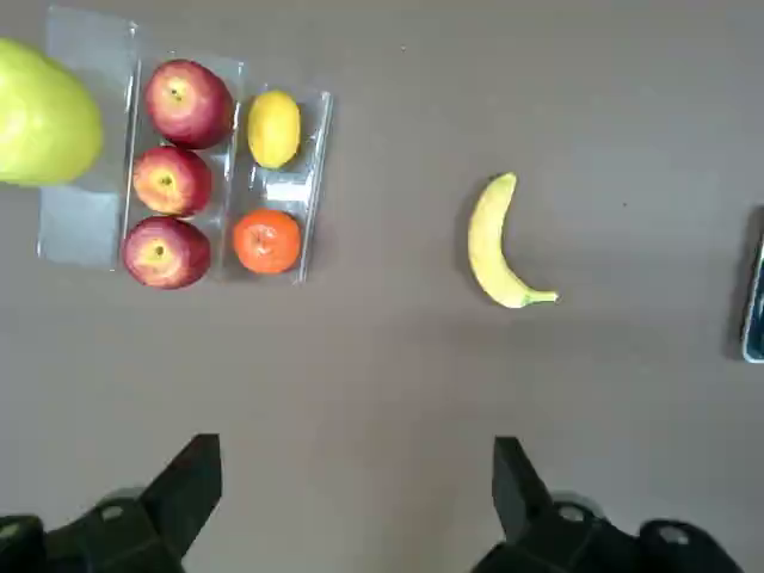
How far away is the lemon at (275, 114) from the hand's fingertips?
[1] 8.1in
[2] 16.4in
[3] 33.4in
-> [2] 16.4in
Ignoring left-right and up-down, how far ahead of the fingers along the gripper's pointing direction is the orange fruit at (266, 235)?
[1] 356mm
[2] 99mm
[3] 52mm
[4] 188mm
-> [1] 356mm
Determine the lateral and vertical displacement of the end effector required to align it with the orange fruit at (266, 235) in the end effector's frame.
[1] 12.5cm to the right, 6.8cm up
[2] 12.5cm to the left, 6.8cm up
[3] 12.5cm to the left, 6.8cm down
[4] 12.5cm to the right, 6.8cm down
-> [2] 12.5cm to the left, 6.8cm up
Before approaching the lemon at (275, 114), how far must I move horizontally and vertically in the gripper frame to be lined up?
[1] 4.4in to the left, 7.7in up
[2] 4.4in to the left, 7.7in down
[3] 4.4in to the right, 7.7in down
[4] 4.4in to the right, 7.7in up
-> [1] 4.4in to the left, 7.7in up
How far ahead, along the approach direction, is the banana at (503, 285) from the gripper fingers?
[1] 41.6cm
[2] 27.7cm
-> [1] 41.6cm
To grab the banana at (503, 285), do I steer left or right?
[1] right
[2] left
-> [1] right
